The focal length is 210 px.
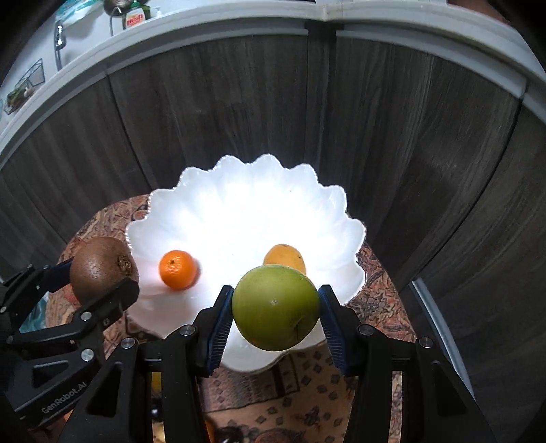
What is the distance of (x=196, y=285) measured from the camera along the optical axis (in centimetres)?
24.6

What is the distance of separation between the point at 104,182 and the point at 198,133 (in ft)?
0.882

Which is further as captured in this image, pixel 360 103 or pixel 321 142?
pixel 321 142

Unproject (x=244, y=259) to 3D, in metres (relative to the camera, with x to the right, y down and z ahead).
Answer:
(-0.041, 0.031, 0.269)

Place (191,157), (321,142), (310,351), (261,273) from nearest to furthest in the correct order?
(261,273), (310,351), (191,157), (321,142)

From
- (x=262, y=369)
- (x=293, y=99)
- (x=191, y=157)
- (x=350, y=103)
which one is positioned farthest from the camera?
(x=191, y=157)

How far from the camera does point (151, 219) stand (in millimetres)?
255

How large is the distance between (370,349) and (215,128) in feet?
1.506

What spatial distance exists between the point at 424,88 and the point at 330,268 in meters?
0.263

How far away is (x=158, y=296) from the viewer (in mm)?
214

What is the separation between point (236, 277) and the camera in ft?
0.829

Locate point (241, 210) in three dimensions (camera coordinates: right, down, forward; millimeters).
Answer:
(-51, -37, 308)

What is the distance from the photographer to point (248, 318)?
0.093 m

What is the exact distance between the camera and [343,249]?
0.224 m

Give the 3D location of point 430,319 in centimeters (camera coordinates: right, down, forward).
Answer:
(26.3, 14.3, 26.6)

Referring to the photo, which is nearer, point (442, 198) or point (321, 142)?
point (442, 198)

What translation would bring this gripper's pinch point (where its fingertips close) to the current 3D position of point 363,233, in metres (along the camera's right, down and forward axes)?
(0.091, -0.038, 0.079)

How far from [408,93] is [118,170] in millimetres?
575

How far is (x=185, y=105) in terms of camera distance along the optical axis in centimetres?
33.2

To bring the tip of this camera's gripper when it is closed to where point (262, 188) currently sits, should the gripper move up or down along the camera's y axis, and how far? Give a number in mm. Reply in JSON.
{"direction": "up", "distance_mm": 106}

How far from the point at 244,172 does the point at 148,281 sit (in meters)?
0.208

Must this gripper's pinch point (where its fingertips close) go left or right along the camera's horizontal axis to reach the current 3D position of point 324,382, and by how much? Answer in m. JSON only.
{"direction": "right", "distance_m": 0.049}

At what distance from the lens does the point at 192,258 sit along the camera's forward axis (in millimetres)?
239

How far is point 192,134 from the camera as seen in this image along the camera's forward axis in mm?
386

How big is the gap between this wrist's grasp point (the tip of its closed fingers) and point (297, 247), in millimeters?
145

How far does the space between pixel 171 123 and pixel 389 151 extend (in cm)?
41.3

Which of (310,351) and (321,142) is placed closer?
(310,351)
